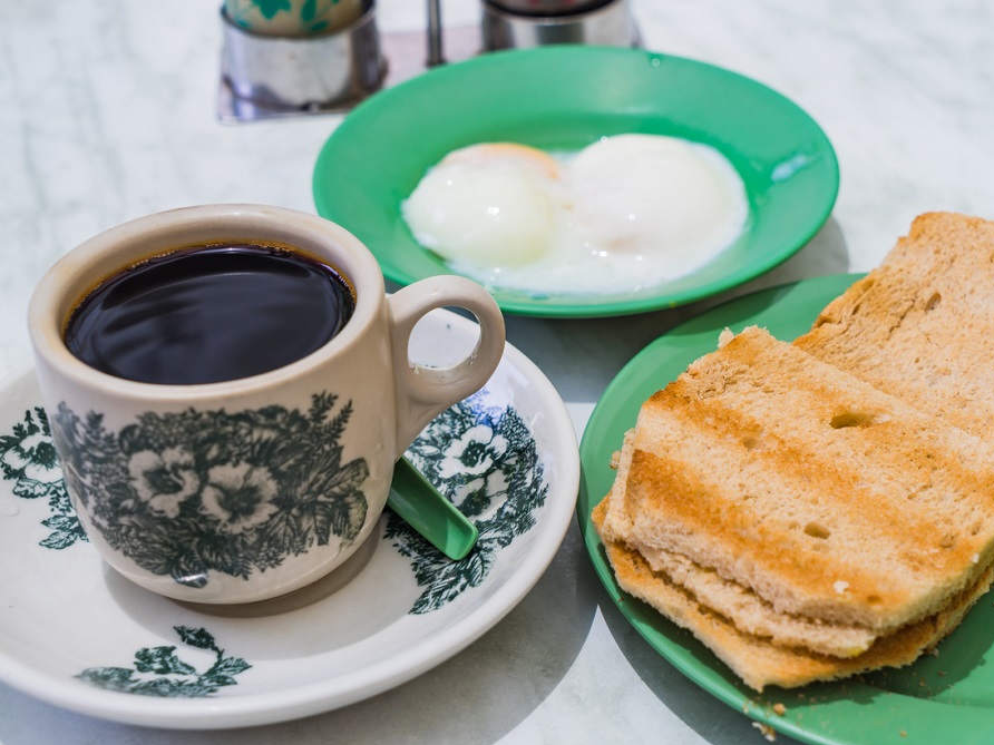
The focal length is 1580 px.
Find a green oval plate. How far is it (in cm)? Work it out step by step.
Position in the image: (573, 124)
Opposite edges: (322, 150), (834, 159)
Size in the image = sqrt((834 - 322)^2 + (159 - 150)^2) = 512 px
Physical size ≈ 17.9 cm
Distance = focal length * physical size / size in the image = 1580 * 17.9 / 512 = 55.2 cm
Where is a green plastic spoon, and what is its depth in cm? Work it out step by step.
Position in the image: (430, 512)
Opposite edges: (392, 470), (468, 552)
Size in the image = sqrt((468 - 392)^2 + (552 - 470)^2) = 112 px
Physical size ≈ 2.8 cm
Distance = focal length * physical size / size in the image = 1580 * 2.8 / 112 = 39.5 cm
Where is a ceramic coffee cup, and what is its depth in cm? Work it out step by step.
Position in the image: (252, 431)
Opposite edges: (67, 482), (503, 325)
Size in the image = sqrt((503 - 67)^2 + (482 - 325)^2) = 463 px
Physical size ≈ 10.1 cm
Distance = focal length * physical size / size in the image = 1580 * 10.1 / 463 = 34.5 cm
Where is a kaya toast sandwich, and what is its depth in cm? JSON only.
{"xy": [809, 516], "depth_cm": 37.2}
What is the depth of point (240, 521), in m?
0.34
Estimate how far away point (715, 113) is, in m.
0.56
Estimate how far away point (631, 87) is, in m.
0.58
